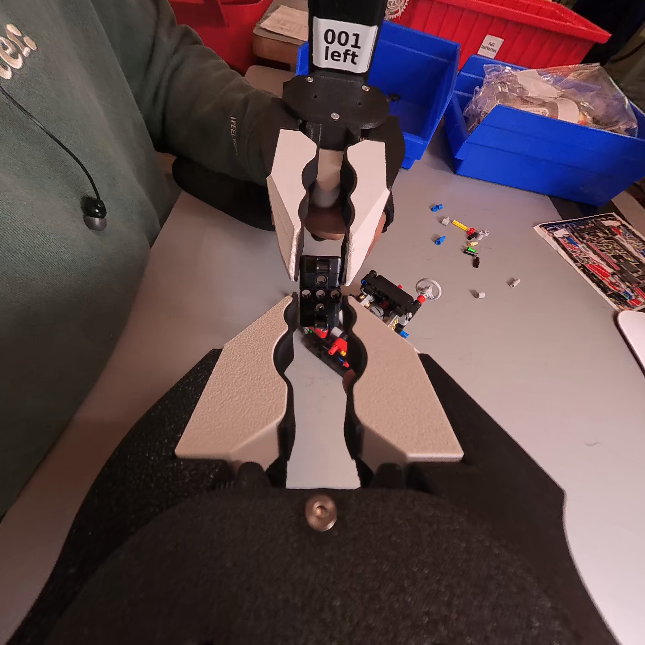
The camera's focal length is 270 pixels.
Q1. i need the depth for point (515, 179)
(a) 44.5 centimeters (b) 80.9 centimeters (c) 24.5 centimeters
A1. (a)

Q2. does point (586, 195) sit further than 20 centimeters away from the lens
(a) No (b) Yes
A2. (b)

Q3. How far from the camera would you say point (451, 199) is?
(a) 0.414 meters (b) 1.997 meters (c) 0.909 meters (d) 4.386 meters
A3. (a)

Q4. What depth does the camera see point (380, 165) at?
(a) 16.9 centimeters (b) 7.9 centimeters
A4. (a)

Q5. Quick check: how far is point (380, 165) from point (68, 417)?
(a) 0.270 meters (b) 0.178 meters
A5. (a)

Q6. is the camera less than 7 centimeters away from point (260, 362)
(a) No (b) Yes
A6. (a)

